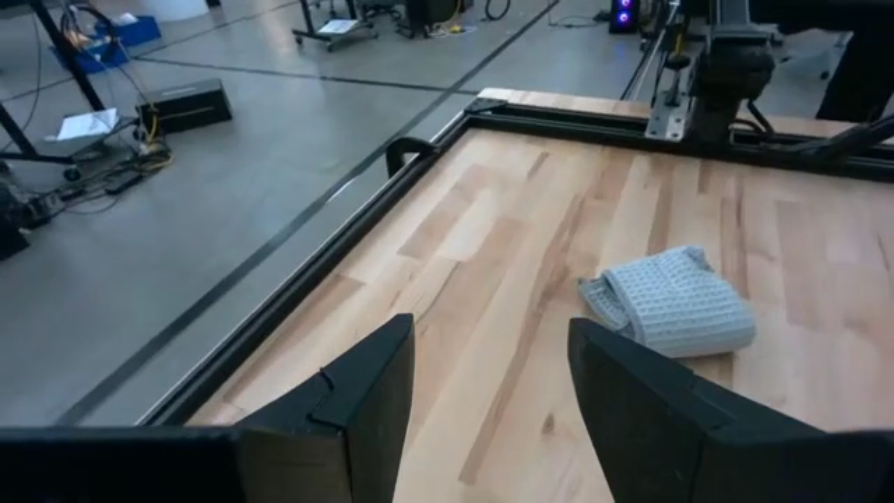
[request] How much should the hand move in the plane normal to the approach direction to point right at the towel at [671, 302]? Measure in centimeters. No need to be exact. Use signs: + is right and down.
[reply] [+17, +11]
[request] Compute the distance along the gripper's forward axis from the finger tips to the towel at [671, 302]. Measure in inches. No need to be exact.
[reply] 9
